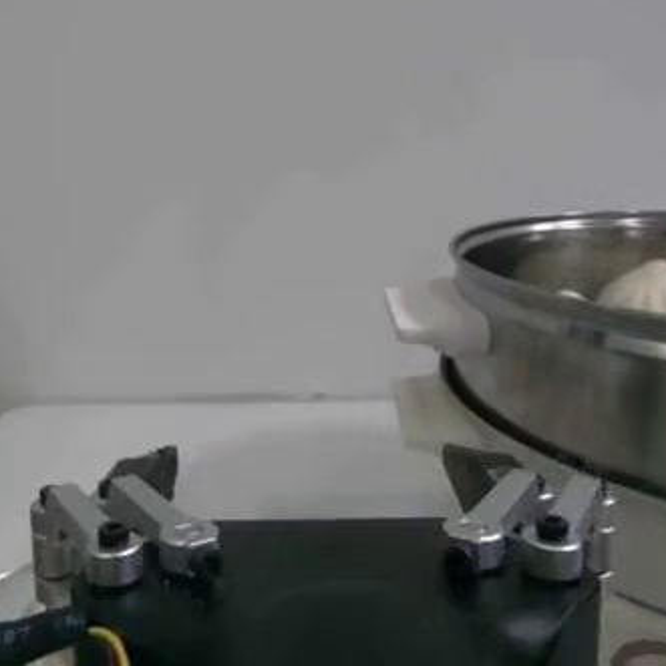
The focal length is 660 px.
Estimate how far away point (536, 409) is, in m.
0.294
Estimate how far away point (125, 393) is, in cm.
70.9
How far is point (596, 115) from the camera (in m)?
0.619
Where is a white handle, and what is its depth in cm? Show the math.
Location: (439, 322)
Edges: (393, 323), (479, 312)
Size in pixels = √((479 − 393)² + (323 − 312)²) = 87 px
Physical size ≈ 4.2 cm
Distance from the camera = focal length × physical size / size in pixels = 660 × 4.2 / 87 = 31.9 cm
